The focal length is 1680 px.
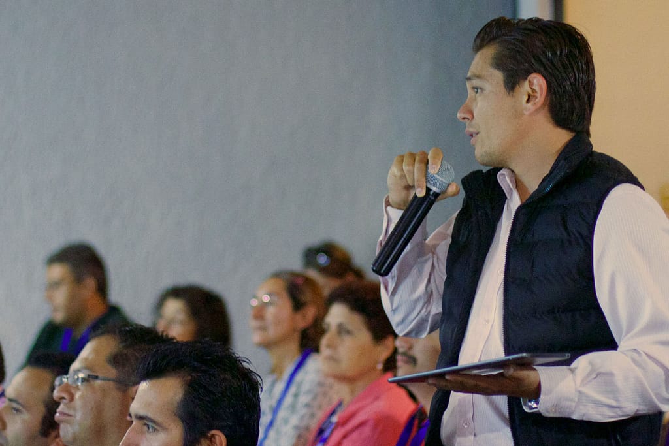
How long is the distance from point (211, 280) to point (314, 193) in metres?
0.66

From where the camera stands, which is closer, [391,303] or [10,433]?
[391,303]

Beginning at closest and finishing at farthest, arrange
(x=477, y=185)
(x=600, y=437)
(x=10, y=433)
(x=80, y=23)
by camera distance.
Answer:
(x=600, y=437), (x=477, y=185), (x=10, y=433), (x=80, y=23)

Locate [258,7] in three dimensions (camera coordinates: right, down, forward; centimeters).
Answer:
(-36, -102, 794)

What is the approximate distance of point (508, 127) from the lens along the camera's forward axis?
3299 mm

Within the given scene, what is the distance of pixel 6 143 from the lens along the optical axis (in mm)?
7801

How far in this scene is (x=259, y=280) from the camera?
26.7 feet

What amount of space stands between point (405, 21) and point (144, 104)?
150cm

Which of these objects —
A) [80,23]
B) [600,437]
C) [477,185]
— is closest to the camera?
[600,437]

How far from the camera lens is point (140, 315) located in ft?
26.2

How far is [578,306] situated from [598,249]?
110 millimetres

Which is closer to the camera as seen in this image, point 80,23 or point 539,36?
point 539,36

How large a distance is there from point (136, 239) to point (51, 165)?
1.77ft

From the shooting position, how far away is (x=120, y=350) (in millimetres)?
4871

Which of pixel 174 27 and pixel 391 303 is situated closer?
pixel 391 303

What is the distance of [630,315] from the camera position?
284 centimetres

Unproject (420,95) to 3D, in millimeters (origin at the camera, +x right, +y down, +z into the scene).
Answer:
(367, -544, 7174)

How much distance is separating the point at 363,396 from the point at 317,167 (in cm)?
261

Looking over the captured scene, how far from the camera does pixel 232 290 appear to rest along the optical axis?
8137mm

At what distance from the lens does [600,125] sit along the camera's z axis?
5379mm

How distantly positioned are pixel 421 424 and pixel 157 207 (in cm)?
324

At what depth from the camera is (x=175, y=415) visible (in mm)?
3375

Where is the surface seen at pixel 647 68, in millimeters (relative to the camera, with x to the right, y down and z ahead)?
(957, -473, 5131)
